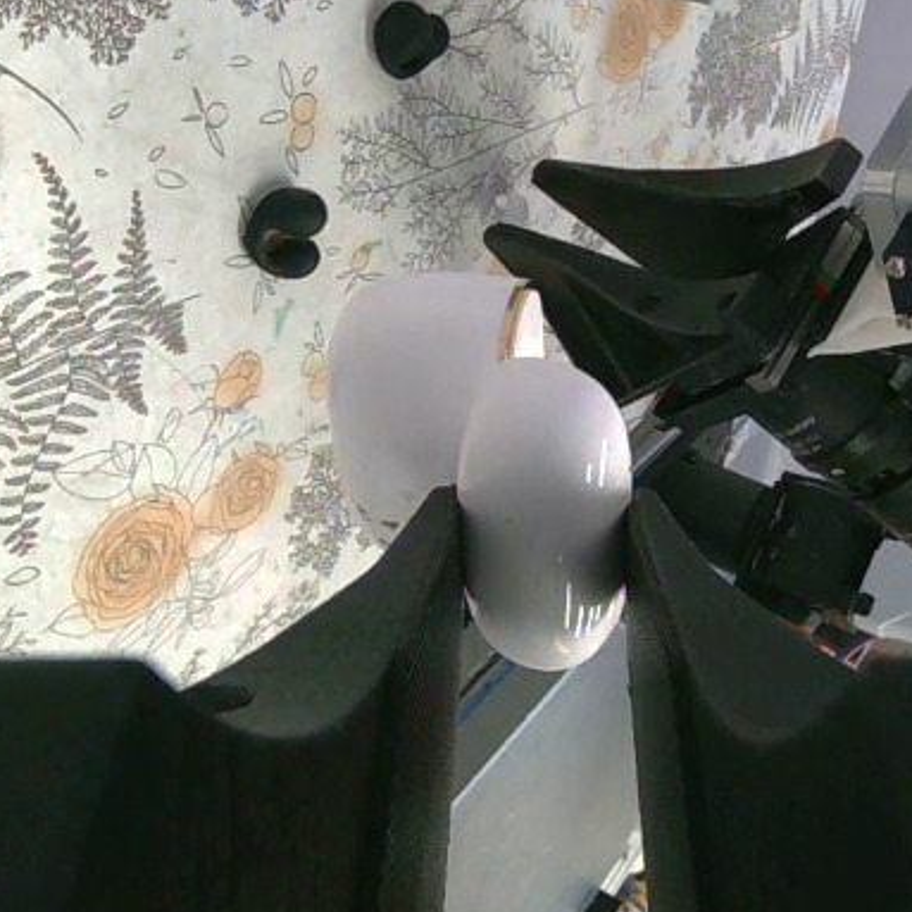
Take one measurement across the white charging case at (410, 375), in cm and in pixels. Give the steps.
Physical size ≈ 3.6 cm
Opposite edges: (339, 479), (482, 274)
Size in pixels = √((482 − 339)² + (479 − 274)²) = 250 px
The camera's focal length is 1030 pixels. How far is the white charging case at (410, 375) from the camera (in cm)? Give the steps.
Distance = focal length × physical size / size in pixels = 1030 × 3.6 / 250 = 14.8 cm
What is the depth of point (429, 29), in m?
0.303
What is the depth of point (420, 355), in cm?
14.2
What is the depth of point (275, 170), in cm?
28.5
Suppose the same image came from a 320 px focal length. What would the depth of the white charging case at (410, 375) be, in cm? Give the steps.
Distance = focal length × physical size / size in pixels = 320 × 3.6 / 250 = 4.6 cm
